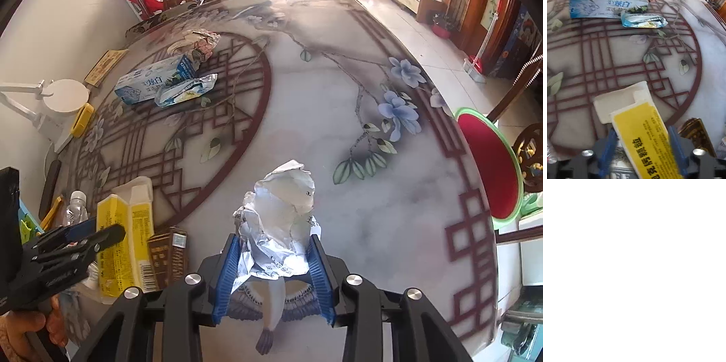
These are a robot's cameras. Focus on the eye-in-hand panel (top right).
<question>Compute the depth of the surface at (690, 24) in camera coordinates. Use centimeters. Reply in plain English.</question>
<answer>In camera coordinates, the surface at (690, 24) has a depth of 27.0 cm.</answer>
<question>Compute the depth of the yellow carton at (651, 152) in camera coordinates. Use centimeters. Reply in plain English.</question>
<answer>In camera coordinates, the yellow carton at (651, 152) has a depth of 10.0 cm.</answer>
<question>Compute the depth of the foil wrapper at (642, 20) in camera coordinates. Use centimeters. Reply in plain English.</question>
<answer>In camera coordinates, the foil wrapper at (642, 20) has a depth of 21.0 cm.</answer>
